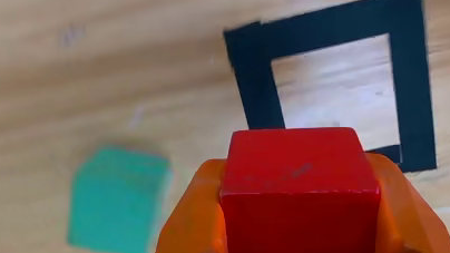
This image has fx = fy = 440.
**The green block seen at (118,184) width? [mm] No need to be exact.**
Looks like 42 millimeters.

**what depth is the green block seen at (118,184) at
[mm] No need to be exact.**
It's 211 millimeters away.

